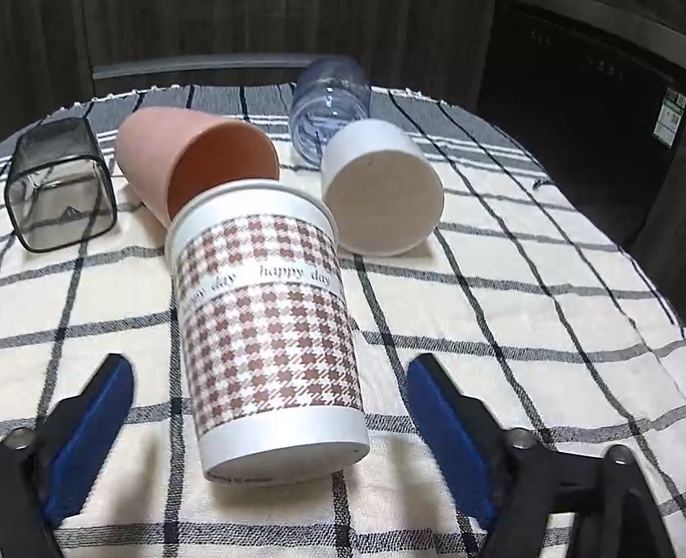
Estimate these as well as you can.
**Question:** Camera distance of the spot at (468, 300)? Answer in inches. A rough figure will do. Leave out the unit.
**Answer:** 8

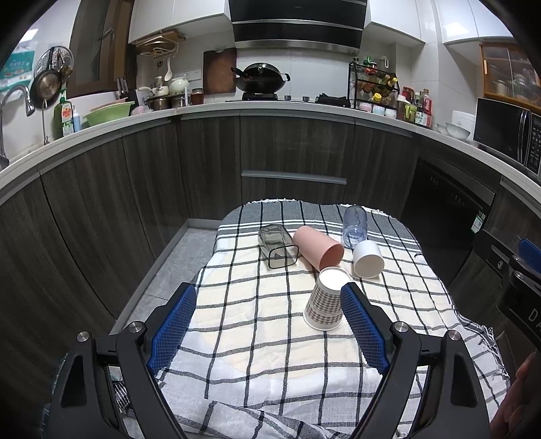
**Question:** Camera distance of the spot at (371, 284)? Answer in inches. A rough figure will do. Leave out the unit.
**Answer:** 16

